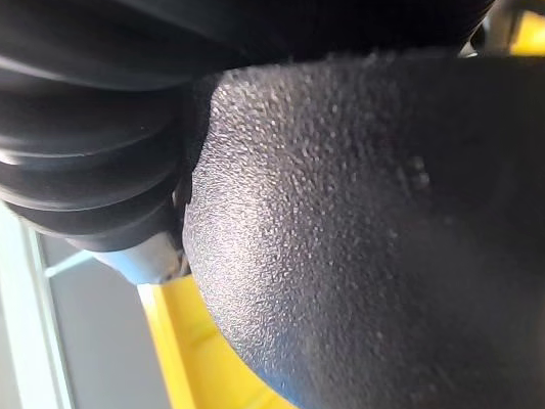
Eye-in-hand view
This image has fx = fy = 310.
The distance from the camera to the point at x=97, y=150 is 6.7cm.
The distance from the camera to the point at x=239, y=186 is 6.4cm.
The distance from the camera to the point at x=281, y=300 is 6.6cm.
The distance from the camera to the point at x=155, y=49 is 5.4cm.
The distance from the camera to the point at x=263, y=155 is 5.9cm.
